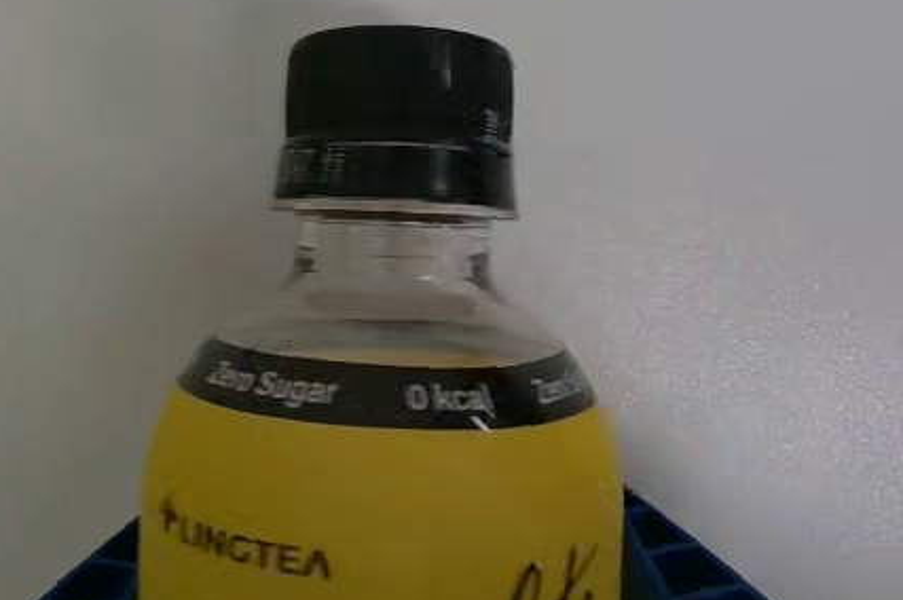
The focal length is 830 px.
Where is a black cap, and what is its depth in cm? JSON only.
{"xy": [373, 110], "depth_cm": 10.5}
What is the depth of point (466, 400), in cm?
10.0
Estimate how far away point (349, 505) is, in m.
0.093
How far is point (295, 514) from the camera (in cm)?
9.4
